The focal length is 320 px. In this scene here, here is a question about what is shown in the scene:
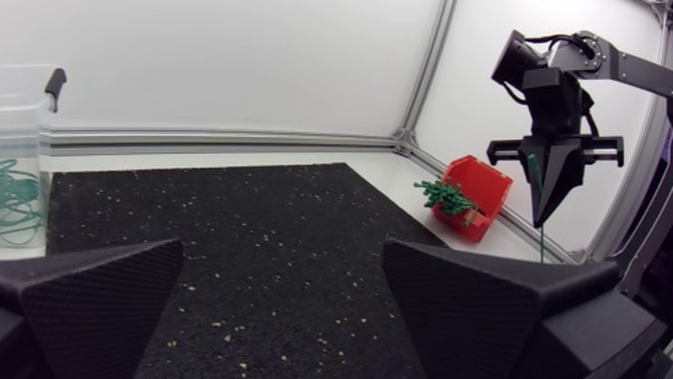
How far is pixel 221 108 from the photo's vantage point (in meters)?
0.61

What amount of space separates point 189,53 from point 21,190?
406mm

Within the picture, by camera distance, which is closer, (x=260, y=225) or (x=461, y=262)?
(x=461, y=262)

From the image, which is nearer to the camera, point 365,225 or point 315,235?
point 315,235

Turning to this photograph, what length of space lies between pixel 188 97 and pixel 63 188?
0.31m

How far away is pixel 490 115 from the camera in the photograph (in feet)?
2.77

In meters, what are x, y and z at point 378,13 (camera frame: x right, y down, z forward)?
(0.126, -0.454, 0.737)

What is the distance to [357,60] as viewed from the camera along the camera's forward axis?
0.78 meters

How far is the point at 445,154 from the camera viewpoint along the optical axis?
3.172 ft

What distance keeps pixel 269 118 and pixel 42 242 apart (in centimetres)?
54.4

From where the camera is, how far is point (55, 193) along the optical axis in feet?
0.98

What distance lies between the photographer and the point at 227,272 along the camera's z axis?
0.33 meters

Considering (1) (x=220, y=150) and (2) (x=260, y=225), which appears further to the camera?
(1) (x=220, y=150)

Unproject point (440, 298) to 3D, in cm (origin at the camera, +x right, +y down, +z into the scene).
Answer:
(2.7, 2.8, 7.6)

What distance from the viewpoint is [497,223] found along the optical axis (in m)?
0.80

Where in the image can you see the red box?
(473, 192)

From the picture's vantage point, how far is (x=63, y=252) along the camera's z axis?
0.24 meters

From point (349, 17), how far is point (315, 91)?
0.670 ft
